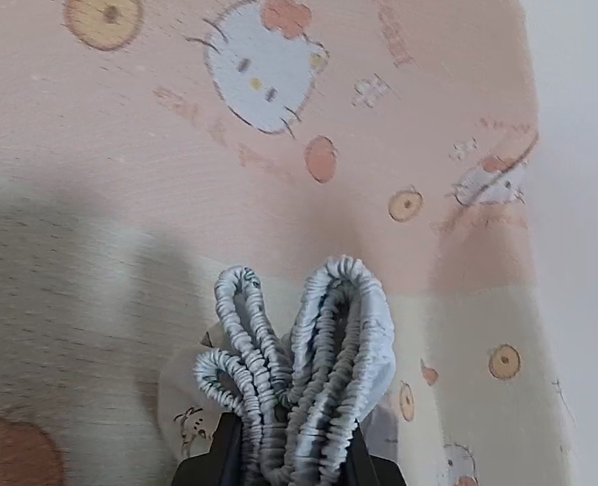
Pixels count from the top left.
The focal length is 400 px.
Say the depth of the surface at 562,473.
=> ~47.9 cm
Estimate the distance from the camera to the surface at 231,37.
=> ~35.7 cm
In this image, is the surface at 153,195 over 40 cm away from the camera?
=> no
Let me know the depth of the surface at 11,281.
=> ~15.7 cm
